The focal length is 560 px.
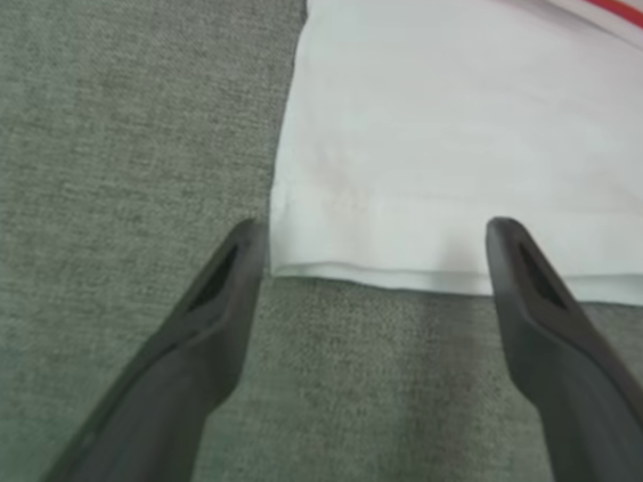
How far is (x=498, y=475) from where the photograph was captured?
0.344 feet

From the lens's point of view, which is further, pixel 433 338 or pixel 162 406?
pixel 433 338

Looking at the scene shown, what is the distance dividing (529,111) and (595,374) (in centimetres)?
7.1

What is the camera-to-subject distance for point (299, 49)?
0.12m

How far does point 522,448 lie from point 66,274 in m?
0.09

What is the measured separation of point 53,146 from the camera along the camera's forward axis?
0.353 feet

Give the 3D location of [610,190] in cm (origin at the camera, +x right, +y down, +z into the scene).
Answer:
(6.4, -1.1, 11.8)

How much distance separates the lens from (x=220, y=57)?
0.12 meters

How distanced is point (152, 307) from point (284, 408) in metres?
0.03

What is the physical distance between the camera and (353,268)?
10.9 centimetres

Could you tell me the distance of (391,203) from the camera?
0.11 metres

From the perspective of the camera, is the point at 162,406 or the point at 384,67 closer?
the point at 162,406

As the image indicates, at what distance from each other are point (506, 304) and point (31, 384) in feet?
0.26

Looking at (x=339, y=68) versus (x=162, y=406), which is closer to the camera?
(x=162, y=406)

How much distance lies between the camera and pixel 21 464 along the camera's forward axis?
9.7 cm

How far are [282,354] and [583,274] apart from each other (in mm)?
63

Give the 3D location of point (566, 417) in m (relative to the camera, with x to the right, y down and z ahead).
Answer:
(0.031, 0.023, 0.071)

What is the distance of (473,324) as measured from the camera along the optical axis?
0.11m

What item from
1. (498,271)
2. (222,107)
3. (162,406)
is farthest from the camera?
(222,107)

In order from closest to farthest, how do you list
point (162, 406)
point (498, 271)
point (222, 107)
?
point (162, 406), point (498, 271), point (222, 107)

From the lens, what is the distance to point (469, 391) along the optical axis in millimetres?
108

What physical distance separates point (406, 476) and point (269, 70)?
8.5 centimetres

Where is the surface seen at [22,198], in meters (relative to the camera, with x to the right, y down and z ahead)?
(-0.054, -0.008, 0.105)
